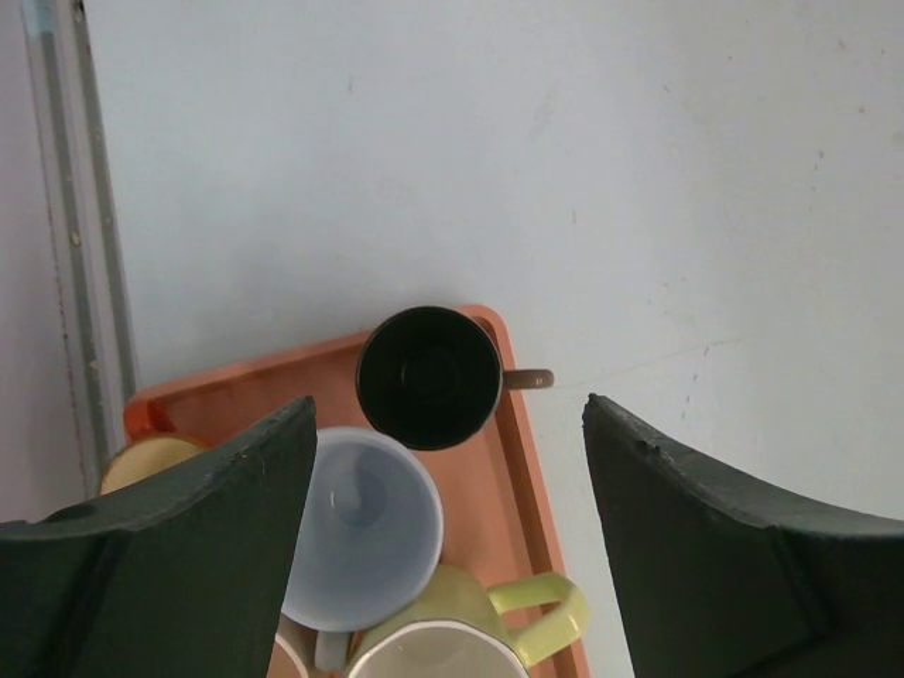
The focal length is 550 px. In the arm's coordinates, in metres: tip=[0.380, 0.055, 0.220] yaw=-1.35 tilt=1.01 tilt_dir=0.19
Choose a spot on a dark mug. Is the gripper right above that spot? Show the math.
Dark mug: at (431, 377)
Spot straight below the gripper: (442, 410)
Error right in the image ≈ -0.007 m
Error up in the image ≈ 0.020 m
Image right, in the arm's axes = (cos(yaw), sin(yaw)) = (cos(-1.35), sin(-1.35)) = (0.219, -0.976)
Image up, in the arm's axes = (-sin(yaw), cos(yaw)) = (0.976, 0.219)
Move = error right × image right + error up × image up = -0.007 × (0.219, -0.976) + 0.020 × (0.976, 0.219) = (0.018, 0.011) m
Target = tip + move = (0.380, 0.055) + (0.018, 0.011) = (0.398, 0.066) m
Length of the move = √(0.018² + 0.011²) = 0.021 m
Lined up (within 0.02 m)? 0.021 ≥ 0.02, so no
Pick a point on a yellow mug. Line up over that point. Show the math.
Yellow mug: at (449, 634)
Spot straight below the gripper: (442, 410)
Error right in the image ≈ 0.001 m
Error up in the image ≈ -0.090 m
Image right, in the arm's axes = (cos(yaw), sin(yaw)) = (cos(-1.35), sin(-1.35)) = (0.219, -0.976)
Image up, in the arm's axes = (-sin(yaw), cos(yaw)) = (0.976, 0.219)
Move = error right × image right + error up × image up = 0.001 × (0.219, -0.976) + (-0.090) × (0.976, 0.219) = (-0.088, -0.021) m
Target = tip + move = (0.380, 0.055) + (-0.088, -0.021) = (0.292, 0.034) m
Length of the move = √((-0.088)² + (-0.021)²) = 0.090 m
Lined up before moving (within 0.02 m)? 0.090 ≥ 0.02, so no
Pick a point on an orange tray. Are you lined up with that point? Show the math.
Orange tray: at (500, 530)
Spot straight below the gripper: (442, 410)
Error right in the image ≈ 0.035 m
Error up in the image ≈ -0.071 m
Image right, in the arm's axes = (cos(yaw), sin(yaw)) = (cos(-1.35), sin(-1.35)) = (0.219, -0.976)
Image up, in the arm's axes = (-sin(yaw), cos(yaw)) = (0.976, 0.219)
Move = error right × image right + error up × image up = 0.035 × (0.219, -0.976) + (-0.071) × (0.976, 0.219) = (-0.062, -0.050) m
Target = tip + move = (0.380, 0.055) + (-0.062, -0.050) = (0.318, 0.005) m
Length of the move = √((-0.062)² + (-0.050)²) = 0.080 m
Lined up (within 0.02 m)? 0.080 ≥ 0.02, so no
